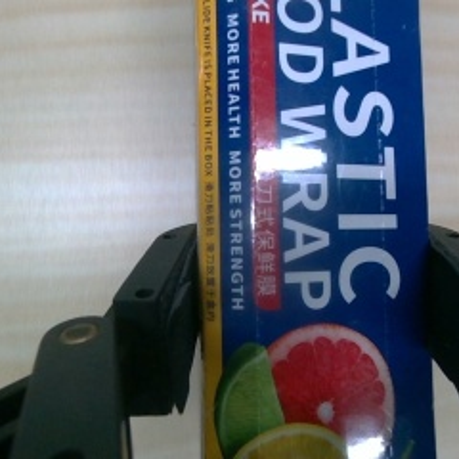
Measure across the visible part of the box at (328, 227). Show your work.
True size ~ 4.8 cm
Edges: (199, 232), (424, 225)
Size in the image = sqrt((424 - 199)**2 + (232 - 225)**2) = 225 px
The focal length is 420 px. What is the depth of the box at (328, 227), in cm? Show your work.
Depth = focal length * true size / size in the image = 420 * 4.8 / 225 = 9.0 cm
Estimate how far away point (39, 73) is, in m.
0.128
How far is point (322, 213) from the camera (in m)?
0.085
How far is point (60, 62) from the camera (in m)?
0.129
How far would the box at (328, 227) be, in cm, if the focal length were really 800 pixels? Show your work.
Depth = focal length * true size / size in the image = 800 * 4.8 / 225 = 17.1 cm
